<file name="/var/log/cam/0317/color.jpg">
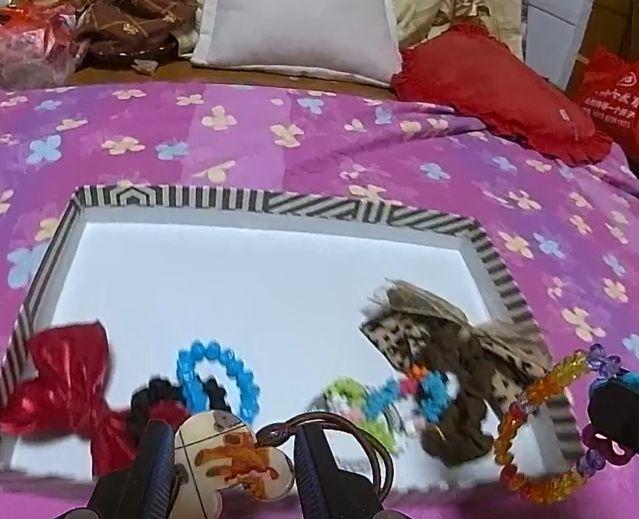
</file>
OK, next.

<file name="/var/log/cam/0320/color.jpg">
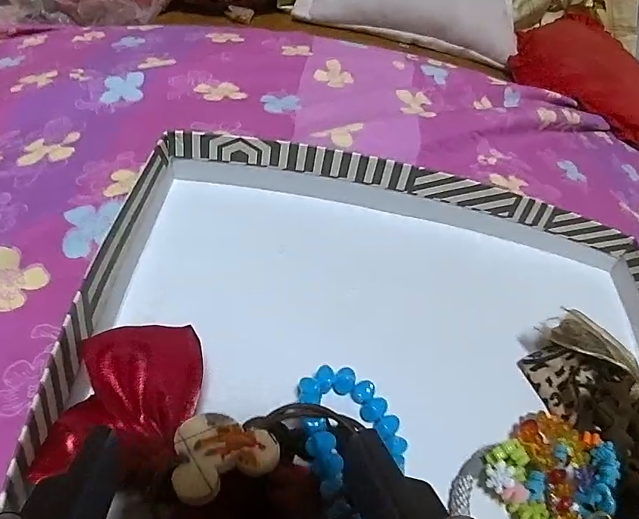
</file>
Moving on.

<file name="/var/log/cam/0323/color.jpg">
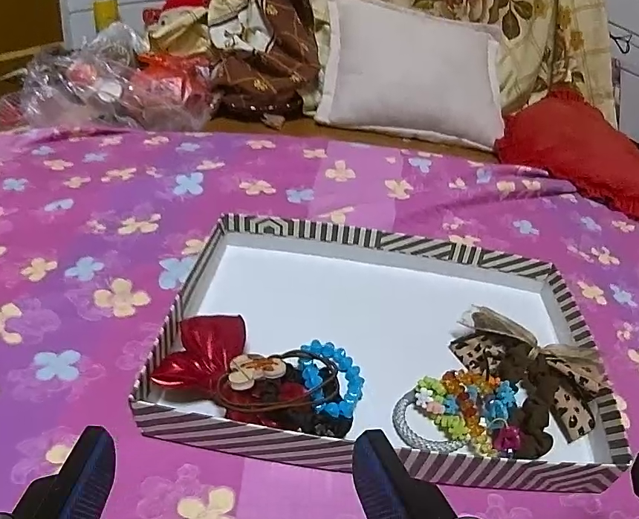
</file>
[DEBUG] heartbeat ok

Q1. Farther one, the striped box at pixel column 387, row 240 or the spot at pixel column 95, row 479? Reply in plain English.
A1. From the camera's viewpoint, the farther of the striped box at pixel column 387, row 240 and the spot at pixel column 95, row 479 is the striped box at pixel column 387, row 240.

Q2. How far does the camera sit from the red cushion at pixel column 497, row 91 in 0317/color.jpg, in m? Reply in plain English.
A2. From where the picture was taken, the red cushion at pixel column 497, row 91 in 0317/color.jpg is about 0.734 m away.

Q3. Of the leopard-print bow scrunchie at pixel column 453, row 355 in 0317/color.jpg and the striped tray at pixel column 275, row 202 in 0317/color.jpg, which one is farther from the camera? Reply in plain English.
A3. Between the striped tray at pixel column 275, row 202 in 0317/color.jpg and the leopard-print bow scrunchie at pixel column 453, row 355 in 0317/color.jpg, the more distant from the lens is the striped tray.

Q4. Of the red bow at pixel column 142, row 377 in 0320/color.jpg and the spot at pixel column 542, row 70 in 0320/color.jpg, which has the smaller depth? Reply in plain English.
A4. From the camera's viewpoint, the closer of the red bow at pixel column 142, row 377 in 0320/color.jpg and the spot at pixel column 542, row 70 in 0320/color.jpg is the red bow at pixel column 142, row 377 in 0320/color.jpg.

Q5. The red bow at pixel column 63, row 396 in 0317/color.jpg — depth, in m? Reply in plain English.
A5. The z-distance from the camera to the red bow at pixel column 63, row 396 in 0317/color.jpg is 0.199 m.

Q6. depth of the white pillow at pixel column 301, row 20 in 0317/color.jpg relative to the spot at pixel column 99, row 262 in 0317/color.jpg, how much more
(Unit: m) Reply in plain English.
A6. The depth gap between the spot at pixel column 99, row 262 in 0317/color.jpg and the farther white pillow at pixel column 301, row 20 in 0317/color.jpg is 0.493 m.

